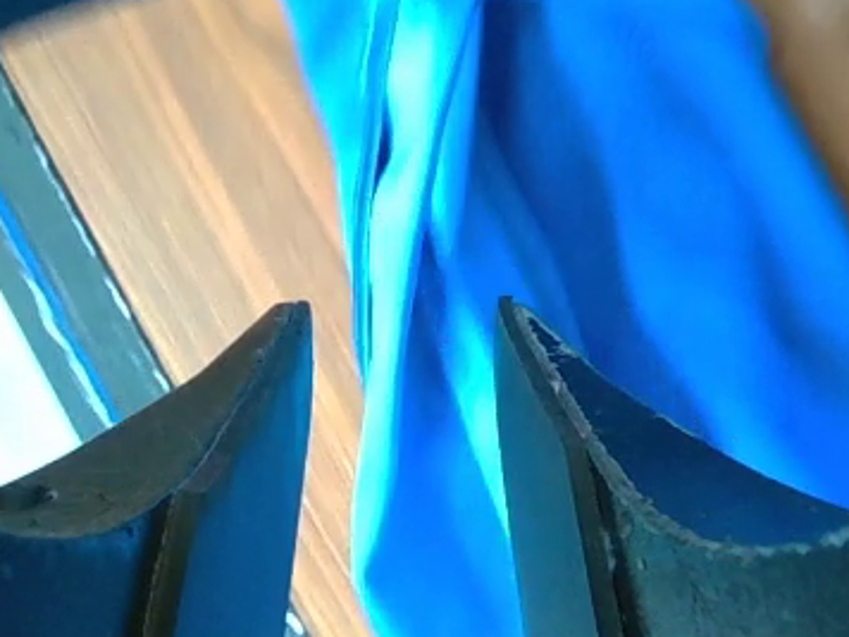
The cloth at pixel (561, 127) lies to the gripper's right.
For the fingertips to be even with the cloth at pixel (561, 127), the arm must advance 0.038 m.
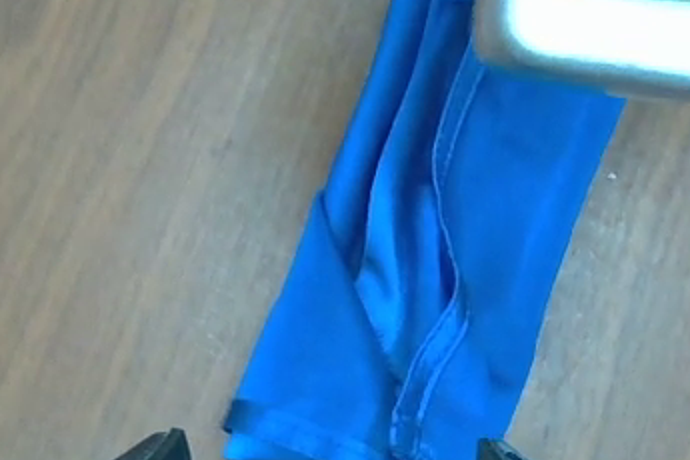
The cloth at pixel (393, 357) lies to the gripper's right.
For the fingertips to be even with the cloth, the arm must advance 0.064 m.
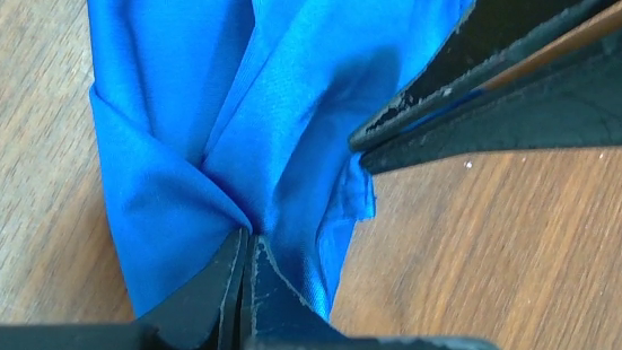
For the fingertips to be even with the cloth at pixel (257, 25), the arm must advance 0.055 m.
